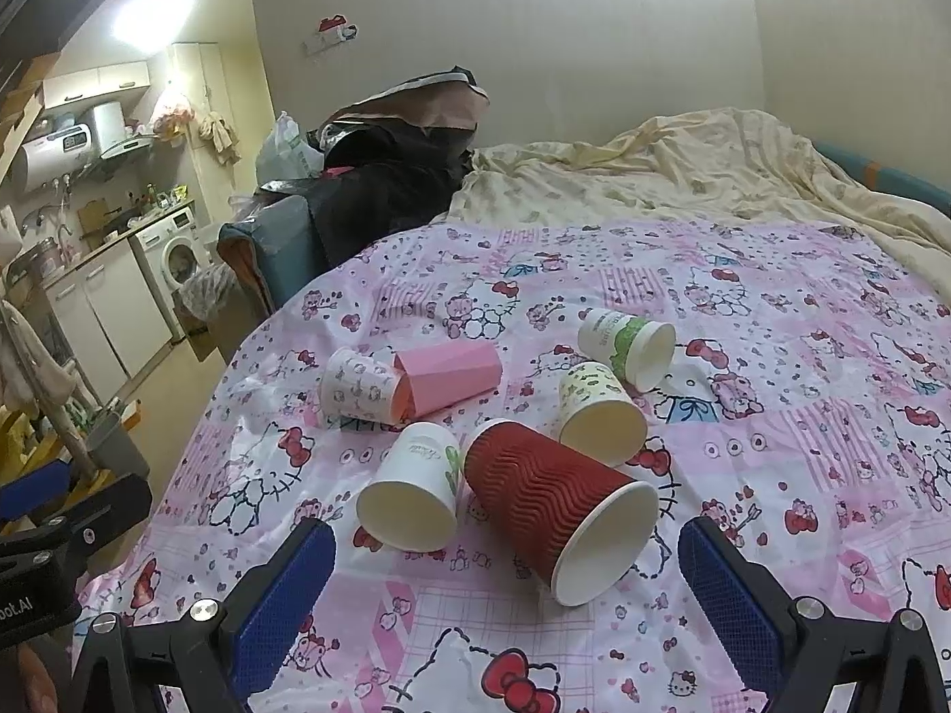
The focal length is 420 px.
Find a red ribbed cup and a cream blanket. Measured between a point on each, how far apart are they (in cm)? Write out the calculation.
Red ribbed cup: at (535, 488), depth ≈ 23.7 cm
Cream blanket: at (717, 162), depth ≈ 108.0 cm
Gap in the image plane ≈ 107.1 cm
Depth gap = 108.0 - 23.7 = 84.3 cm
Distance = sqrt(gap in the image plane^2 + depth gap^2) = sqrt(107.1^2 + 84.3^2) = 136.3 cm
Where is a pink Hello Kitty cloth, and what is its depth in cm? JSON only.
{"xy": [826, 411], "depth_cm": 31.1}
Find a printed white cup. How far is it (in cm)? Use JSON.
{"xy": [407, 506], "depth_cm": 26.4}
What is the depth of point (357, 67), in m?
1.18
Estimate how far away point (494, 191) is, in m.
1.10
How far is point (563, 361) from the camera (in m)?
0.45
